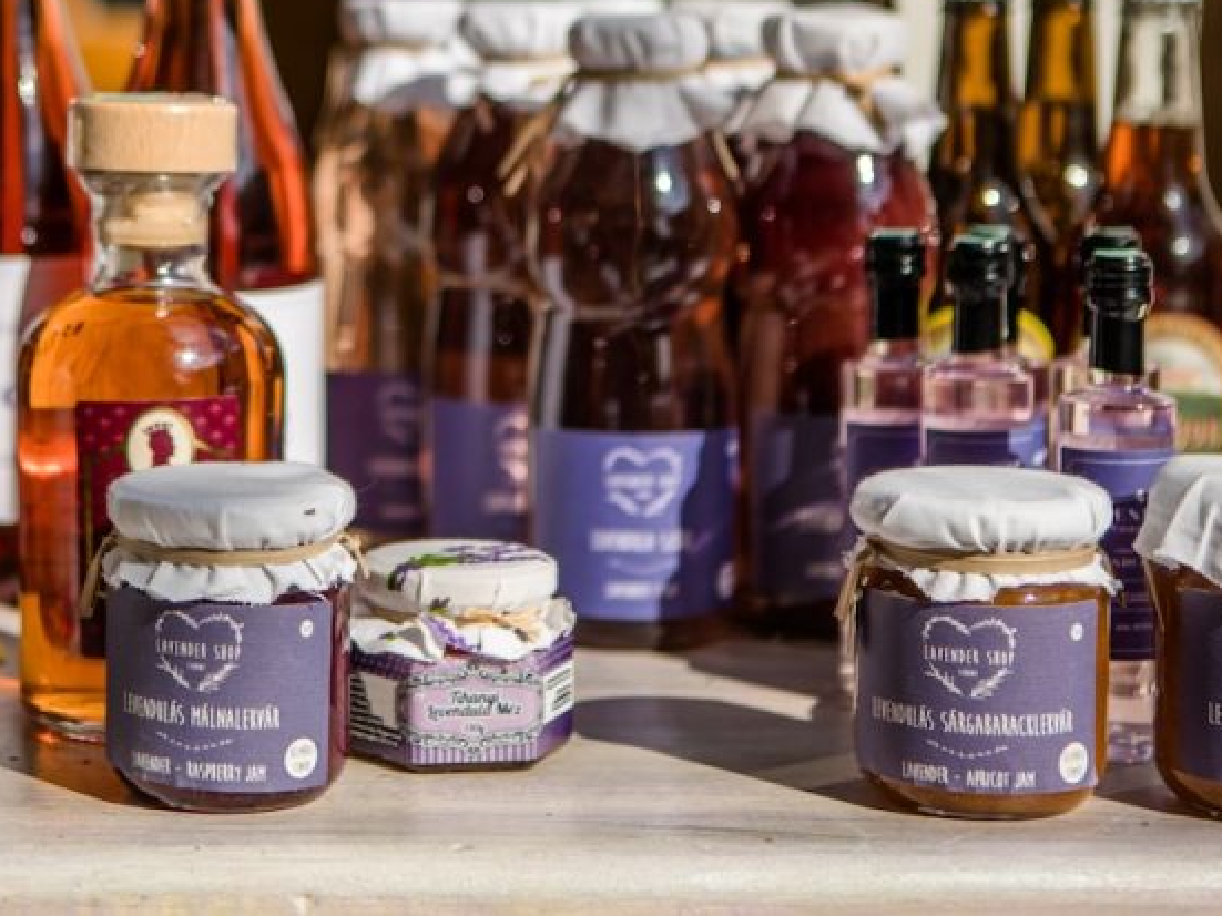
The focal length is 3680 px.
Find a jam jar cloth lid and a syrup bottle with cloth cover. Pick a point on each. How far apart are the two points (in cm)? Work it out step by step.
Jam jar cloth lid: pixel (981, 528), depth ≈ 102.6 cm
Syrup bottle with cloth cover: pixel (635, 340), depth ≈ 119.9 cm
Gap across the image ≈ 8.9 cm
Depth gap = 119.9 - 102.6 = 17.3 cm
Straight-line distance = sqrt(gap across the image^2 + depth gap^2) = sqrt(8.9^2 + 17.3^2) = 19.5 cm
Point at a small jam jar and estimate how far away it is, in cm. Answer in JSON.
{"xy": [979, 639], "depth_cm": 103.3}
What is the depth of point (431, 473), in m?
1.27
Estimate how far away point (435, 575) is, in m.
1.09
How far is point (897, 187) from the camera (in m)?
1.23
